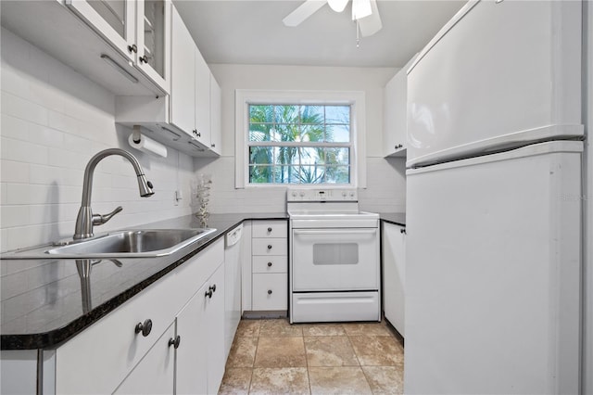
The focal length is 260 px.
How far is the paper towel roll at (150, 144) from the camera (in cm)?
161.0
